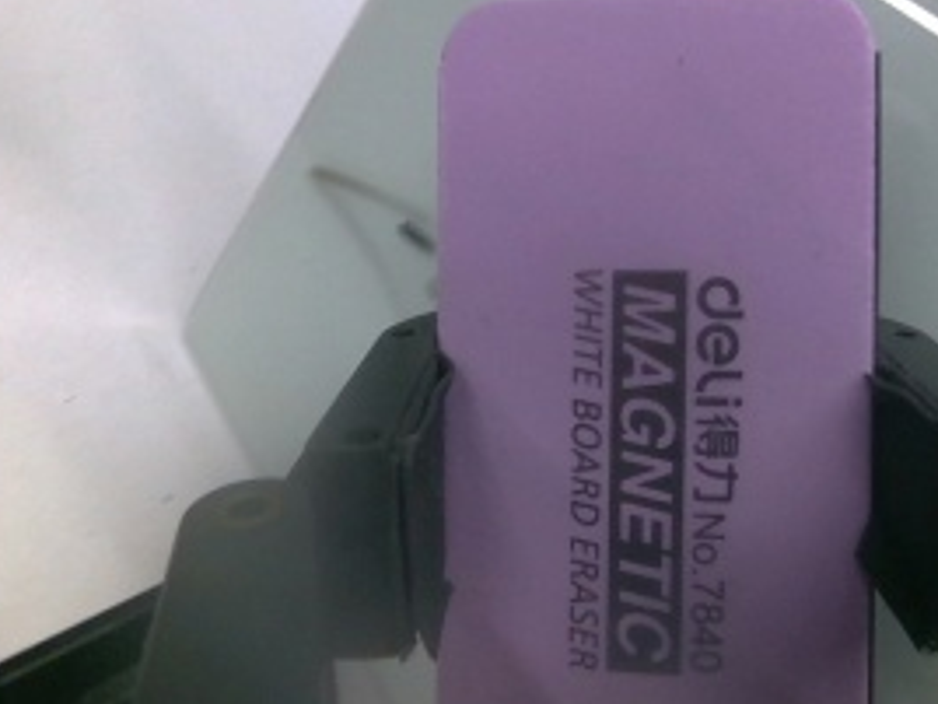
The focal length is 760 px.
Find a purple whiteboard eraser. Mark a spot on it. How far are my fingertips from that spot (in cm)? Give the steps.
Where the fingertips would meet: pixel (636, 366), depth ≈ 11.2 cm
Purple whiteboard eraser: pixel (656, 117), depth ≈ 7.8 cm
Forward = object depth - fingertip depth = 7.8 - 11.2 = -3.4 cm
Right of the fingertips ≈ -0.1 cm
Down from the fingertips ≈ -2.7 cm
Distance = sqrt(forward^2 + right^2 + down^2) = sqrt((-3.4)^2 + (-0.1)^2 + (-2.7)^2) = 4.3 cm
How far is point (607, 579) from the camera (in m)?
0.077
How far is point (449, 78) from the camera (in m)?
0.081
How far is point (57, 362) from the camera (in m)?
0.179
